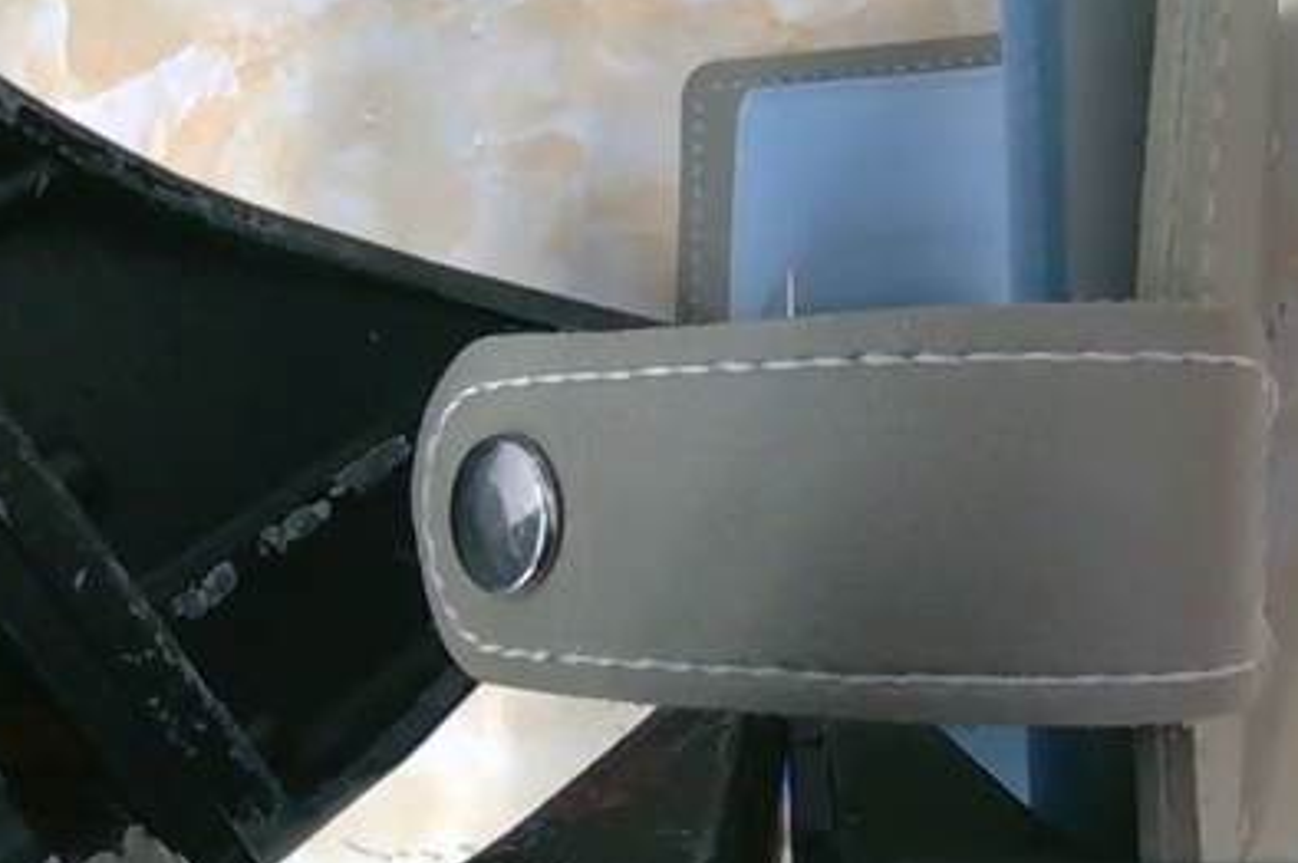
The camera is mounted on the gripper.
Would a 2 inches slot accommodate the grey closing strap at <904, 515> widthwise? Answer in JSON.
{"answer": true}
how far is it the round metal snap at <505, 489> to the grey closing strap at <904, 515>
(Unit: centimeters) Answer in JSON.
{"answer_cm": 2.6}
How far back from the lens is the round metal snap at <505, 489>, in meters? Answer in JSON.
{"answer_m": 0.091}
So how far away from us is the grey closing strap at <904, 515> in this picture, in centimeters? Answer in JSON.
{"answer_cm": 8.3}
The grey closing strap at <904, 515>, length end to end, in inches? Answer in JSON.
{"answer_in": 2.1}
